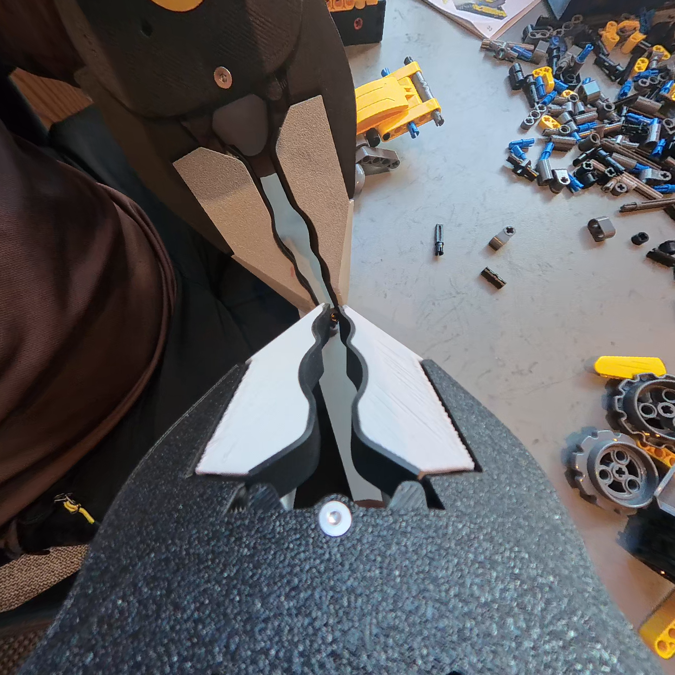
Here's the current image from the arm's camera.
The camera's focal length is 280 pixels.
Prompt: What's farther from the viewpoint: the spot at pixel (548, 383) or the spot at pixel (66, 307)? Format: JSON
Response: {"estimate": "spot at pixel (66, 307)"}

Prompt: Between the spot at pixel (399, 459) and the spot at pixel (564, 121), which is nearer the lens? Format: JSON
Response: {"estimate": "spot at pixel (399, 459)"}

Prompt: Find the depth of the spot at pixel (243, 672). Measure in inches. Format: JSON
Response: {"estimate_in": 1.4}

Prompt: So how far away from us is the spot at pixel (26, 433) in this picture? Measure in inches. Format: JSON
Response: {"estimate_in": 7.4}

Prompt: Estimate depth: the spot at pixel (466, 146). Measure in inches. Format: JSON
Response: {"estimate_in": 8.1}

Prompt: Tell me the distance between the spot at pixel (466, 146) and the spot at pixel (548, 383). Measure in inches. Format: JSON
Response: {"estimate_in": 6.8}

